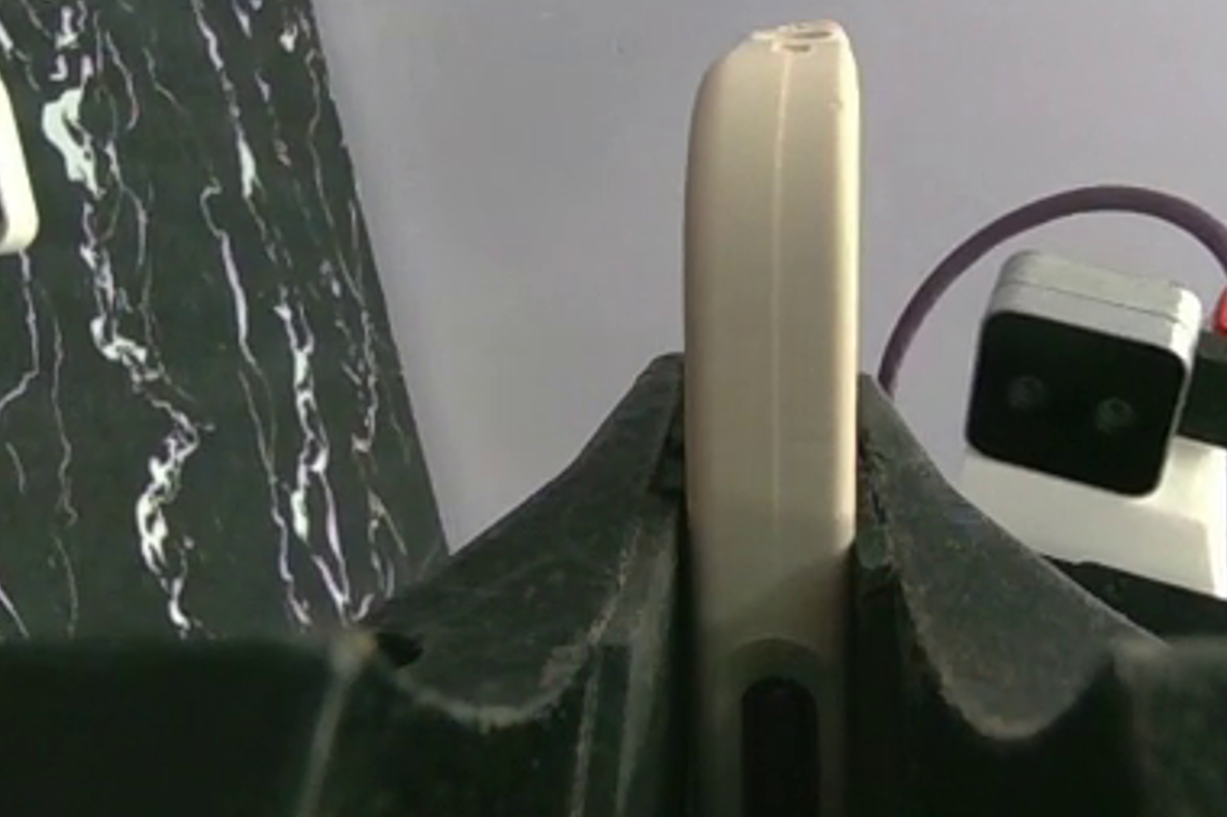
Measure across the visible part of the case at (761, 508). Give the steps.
True span ≈ 1.2 cm
Edges: (686, 508), (857, 508)
Span in the image = 857 - 686 = 171 px
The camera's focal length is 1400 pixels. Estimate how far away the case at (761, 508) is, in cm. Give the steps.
Depth = focal length · true span / span in the image = 1400 · 1.2 / 171 = 9.8 cm
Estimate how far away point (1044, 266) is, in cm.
29.3
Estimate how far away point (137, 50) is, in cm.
58.6
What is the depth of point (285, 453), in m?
0.619
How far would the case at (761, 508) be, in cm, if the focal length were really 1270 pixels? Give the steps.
Depth = focal length · true span / span in the image = 1270 · 1.2 / 171 = 8.9 cm
